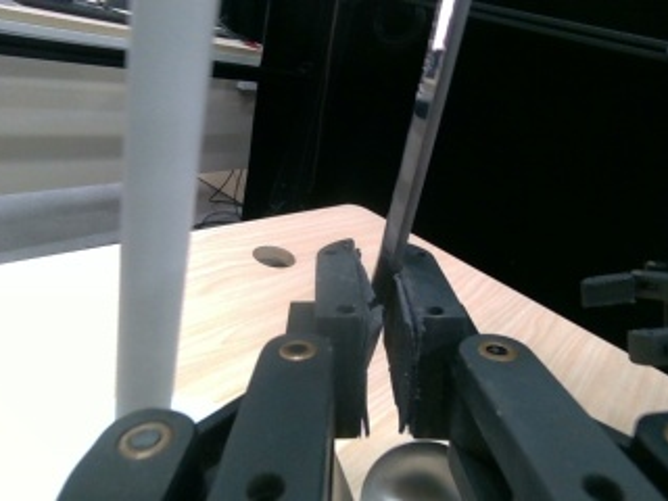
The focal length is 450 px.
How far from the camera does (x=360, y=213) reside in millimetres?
686

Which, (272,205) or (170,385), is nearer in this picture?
(170,385)

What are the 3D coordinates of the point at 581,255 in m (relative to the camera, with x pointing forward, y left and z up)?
(1.131, -0.616, -0.013)

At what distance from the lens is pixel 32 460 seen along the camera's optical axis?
0.747 ft

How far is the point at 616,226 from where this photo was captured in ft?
3.520

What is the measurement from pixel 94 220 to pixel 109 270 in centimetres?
138.8

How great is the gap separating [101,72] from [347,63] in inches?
28.56

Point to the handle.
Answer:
[424,134]

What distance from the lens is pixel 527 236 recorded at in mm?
1203

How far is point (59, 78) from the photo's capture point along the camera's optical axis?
121.3cm

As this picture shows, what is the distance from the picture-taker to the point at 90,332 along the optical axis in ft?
1.085

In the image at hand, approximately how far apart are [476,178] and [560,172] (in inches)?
8.35

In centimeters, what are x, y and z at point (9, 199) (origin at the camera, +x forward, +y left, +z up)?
(146.5, 107.4, 17.0)

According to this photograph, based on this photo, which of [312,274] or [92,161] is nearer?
[312,274]

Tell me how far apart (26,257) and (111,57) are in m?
0.812

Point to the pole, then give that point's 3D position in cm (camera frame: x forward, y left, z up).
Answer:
[159,197], at (11.3, 4.4, 1.3)

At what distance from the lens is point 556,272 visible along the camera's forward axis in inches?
46.29

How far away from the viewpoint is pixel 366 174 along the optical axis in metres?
1.488

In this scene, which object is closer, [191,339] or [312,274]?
[191,339]
